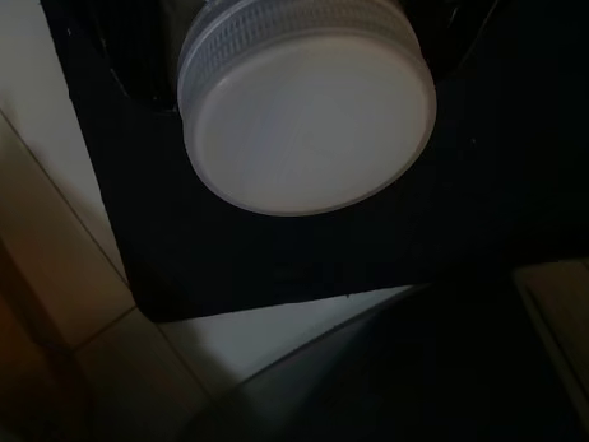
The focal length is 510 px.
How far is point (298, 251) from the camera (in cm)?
75.4
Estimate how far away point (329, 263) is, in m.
0.74
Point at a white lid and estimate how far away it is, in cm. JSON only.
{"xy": [306, 96], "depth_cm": 6.6}
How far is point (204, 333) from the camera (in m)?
0.84
